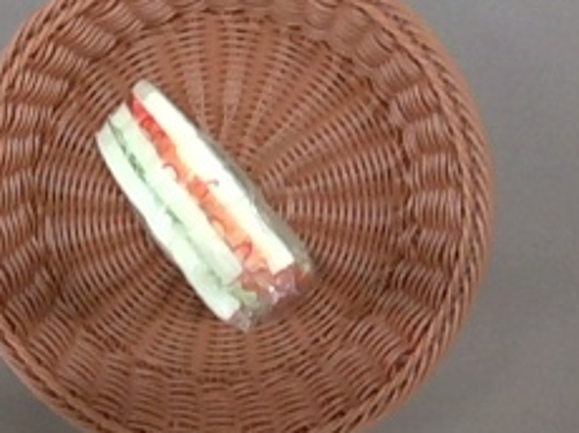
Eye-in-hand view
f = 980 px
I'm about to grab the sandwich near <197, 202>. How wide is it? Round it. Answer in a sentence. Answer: The sandwich near <197, 202> is roughly 0.05 meters across.
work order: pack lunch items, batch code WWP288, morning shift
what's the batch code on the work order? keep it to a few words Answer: WWP288
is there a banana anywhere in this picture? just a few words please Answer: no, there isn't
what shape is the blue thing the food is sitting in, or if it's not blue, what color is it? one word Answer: brown
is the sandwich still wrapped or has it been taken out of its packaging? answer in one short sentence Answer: it's still wrapped in clear plastic.
